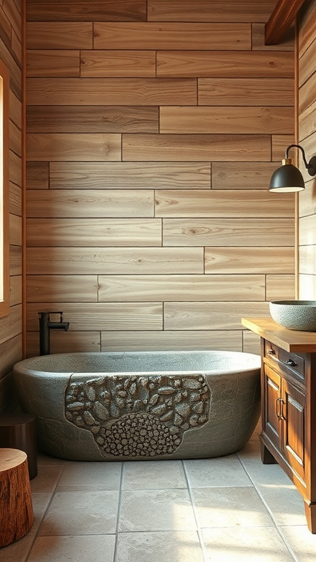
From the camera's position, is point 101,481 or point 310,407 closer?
point 310,407

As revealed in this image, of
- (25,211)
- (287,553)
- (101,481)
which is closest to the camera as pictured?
(287,553)

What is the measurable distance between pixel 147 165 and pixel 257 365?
154cm

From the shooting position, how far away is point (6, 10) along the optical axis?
131 inches

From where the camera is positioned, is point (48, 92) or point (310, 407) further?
point (48, 92)

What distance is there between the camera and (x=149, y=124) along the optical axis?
3.80 meters

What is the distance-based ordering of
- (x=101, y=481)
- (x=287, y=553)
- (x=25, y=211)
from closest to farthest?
1. (x=287, y=553)
2. (x=101, y=481)
3. (x=25, y=211)

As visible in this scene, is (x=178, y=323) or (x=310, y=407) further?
(x=178, y=323)

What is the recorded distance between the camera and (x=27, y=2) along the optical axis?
3777mm

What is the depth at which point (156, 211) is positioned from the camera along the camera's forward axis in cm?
381

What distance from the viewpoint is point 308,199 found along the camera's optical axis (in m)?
3.62

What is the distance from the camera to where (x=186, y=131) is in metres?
3.81

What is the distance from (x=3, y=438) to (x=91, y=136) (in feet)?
6.72

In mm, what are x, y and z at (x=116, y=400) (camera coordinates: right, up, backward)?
(-216, -624, -2933)

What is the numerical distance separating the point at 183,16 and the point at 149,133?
819mm

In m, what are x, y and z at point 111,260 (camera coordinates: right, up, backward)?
(-0.32, 0.14, -3.81)

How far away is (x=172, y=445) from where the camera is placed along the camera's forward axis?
118 inches

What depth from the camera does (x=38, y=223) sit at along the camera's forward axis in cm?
379

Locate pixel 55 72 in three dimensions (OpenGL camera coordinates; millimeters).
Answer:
(-690, 1398, -3796)

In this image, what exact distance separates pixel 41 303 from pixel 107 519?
1.79 meters

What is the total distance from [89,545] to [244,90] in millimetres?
2992

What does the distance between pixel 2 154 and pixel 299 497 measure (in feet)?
7.80

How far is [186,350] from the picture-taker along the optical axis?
12.4 ft
